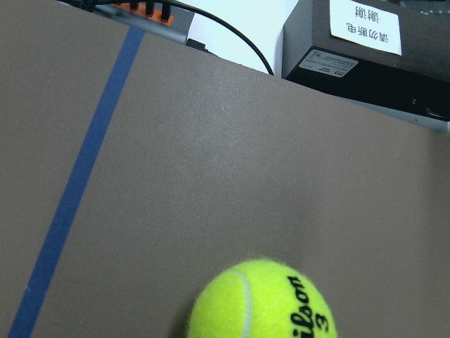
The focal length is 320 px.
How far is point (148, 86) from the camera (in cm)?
20.9
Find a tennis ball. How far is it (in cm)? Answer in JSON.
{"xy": [260, 298], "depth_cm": 13.5}
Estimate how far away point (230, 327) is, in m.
0.132
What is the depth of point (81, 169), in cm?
18.6
